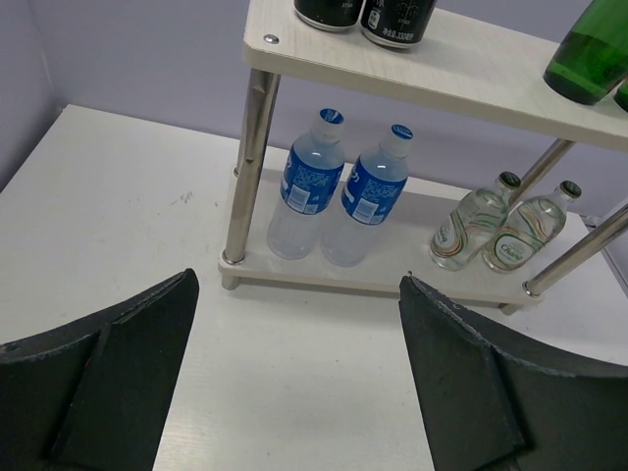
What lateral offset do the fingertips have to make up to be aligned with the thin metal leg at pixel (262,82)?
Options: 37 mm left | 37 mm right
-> 37 mm left
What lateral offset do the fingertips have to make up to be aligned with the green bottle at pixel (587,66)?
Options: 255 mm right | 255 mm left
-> 255 mm right
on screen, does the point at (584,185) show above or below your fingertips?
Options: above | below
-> above
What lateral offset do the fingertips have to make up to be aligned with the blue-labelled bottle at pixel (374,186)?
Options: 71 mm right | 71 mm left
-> 71 mm right
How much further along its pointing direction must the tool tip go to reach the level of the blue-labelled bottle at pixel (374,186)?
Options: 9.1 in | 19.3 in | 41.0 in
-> 9.1 in
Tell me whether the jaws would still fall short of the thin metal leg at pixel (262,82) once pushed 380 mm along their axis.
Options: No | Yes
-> No
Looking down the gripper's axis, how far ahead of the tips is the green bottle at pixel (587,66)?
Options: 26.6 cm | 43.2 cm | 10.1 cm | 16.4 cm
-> 26.6 cm
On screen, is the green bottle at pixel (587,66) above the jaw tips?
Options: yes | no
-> yes
